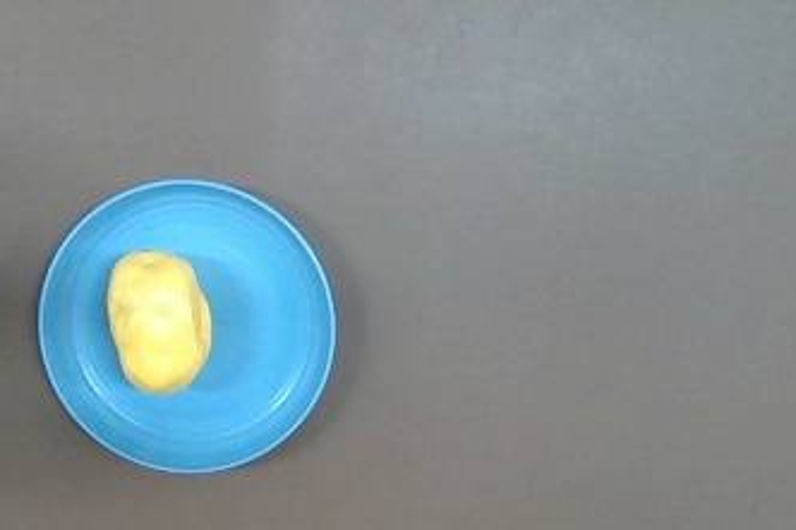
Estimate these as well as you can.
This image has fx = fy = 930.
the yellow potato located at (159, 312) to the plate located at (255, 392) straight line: 3.9 inches
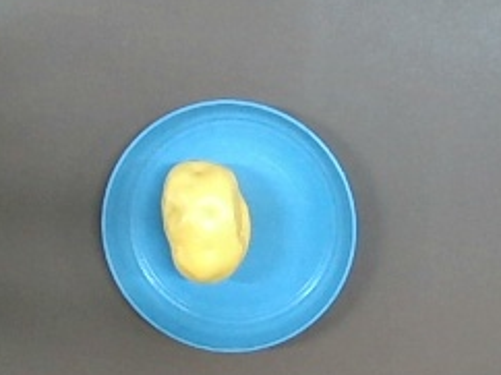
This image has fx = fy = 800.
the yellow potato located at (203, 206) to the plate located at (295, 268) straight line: 3.9 inches
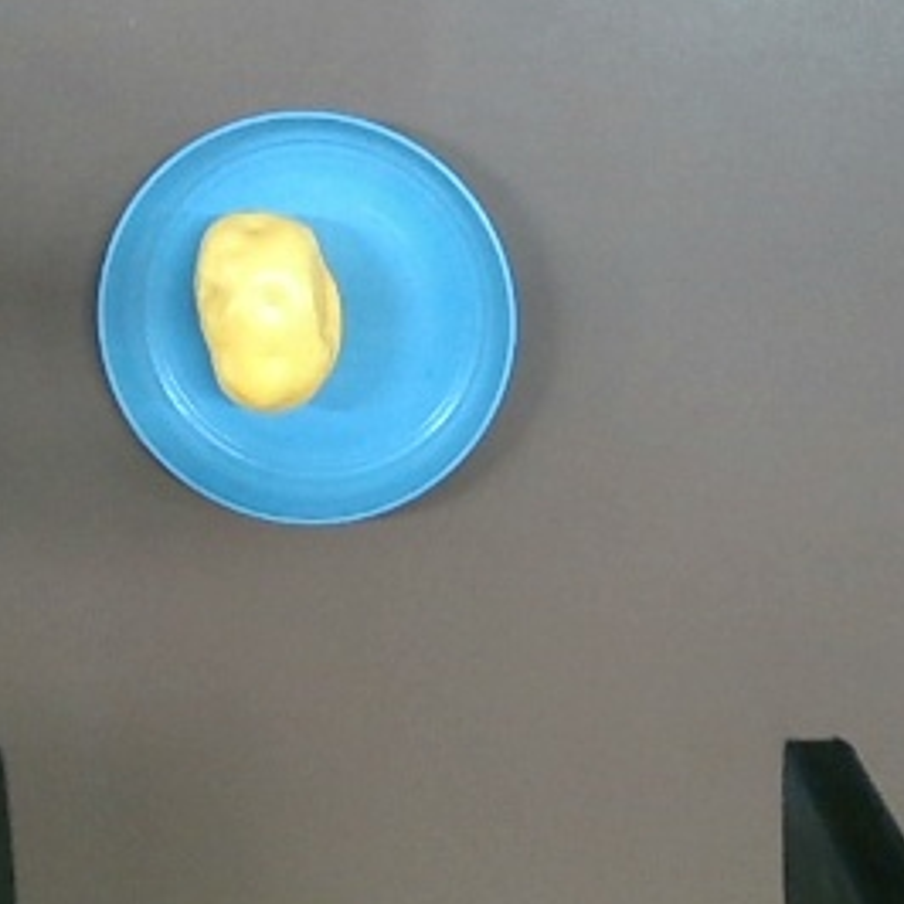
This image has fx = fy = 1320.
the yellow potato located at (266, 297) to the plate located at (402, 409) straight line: 3.9 inches
